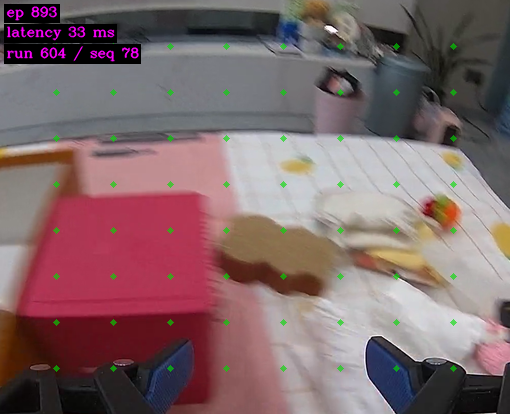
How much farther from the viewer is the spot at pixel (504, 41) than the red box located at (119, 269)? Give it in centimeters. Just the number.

179.2

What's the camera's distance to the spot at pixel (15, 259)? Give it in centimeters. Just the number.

36.4

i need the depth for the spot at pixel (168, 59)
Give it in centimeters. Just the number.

158.5

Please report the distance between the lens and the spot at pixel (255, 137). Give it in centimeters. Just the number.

64.5

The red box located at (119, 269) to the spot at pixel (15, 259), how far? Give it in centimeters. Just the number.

23.8

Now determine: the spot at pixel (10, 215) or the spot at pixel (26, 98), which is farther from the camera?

spot at pixel (26, 98)

